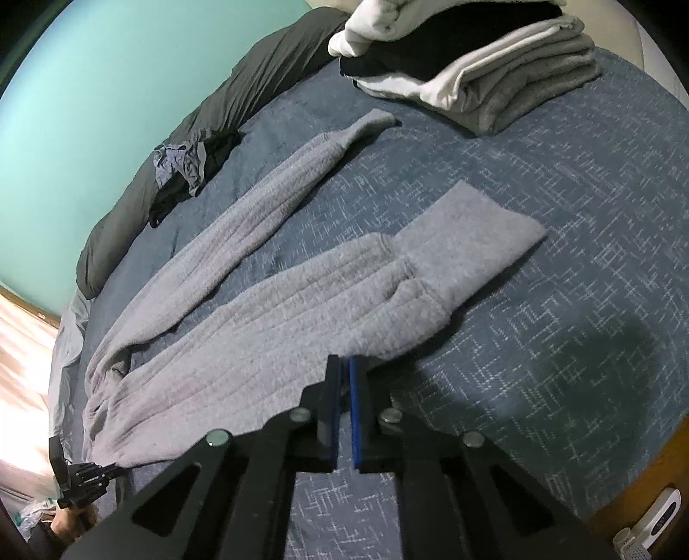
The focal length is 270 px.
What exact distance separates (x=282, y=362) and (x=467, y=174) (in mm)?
205

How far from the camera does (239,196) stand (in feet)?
1.406

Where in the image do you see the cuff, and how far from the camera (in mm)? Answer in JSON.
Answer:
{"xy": [470, 241], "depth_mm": 144}

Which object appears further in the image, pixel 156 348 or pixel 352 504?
pixel 156 348

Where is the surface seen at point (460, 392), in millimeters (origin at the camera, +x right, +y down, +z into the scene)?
(60, 51, 119)

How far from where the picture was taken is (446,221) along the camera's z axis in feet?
0.523

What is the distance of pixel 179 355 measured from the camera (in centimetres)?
28.2

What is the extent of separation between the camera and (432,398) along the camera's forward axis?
0.414ft

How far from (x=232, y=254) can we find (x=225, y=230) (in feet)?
0.143

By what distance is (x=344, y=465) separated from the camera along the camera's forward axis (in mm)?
131

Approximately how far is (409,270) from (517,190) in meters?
0.102

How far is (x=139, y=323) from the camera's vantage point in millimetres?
393

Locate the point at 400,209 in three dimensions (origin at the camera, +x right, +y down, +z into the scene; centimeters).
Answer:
(4.7, -6.9, 20.7)

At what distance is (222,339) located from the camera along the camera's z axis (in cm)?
24.3

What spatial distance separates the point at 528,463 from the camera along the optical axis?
0.081m

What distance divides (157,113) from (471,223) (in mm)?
1360

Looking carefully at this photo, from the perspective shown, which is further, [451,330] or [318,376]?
[318,376]

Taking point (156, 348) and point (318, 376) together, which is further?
point (156, 348)
